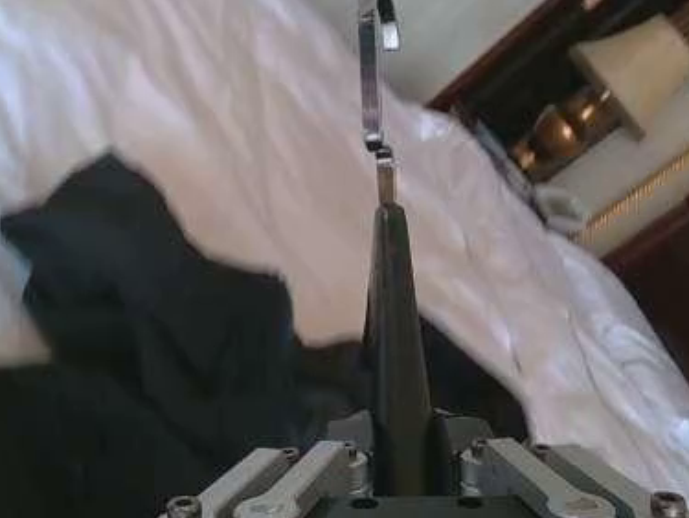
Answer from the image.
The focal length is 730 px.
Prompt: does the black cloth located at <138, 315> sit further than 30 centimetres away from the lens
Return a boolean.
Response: True

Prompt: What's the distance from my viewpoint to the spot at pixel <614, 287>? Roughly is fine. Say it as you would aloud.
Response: Two hundred eighteen centimetres.

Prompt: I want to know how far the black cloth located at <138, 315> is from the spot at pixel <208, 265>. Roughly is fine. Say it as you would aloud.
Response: Five centimetres.

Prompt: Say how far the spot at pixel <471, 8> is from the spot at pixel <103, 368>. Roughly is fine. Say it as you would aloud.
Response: Three hundred sixty-eight centimetres.

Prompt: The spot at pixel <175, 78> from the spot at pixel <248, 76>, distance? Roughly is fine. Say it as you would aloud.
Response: Twenty-two centimetres.

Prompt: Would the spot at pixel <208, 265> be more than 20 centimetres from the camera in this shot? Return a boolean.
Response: True

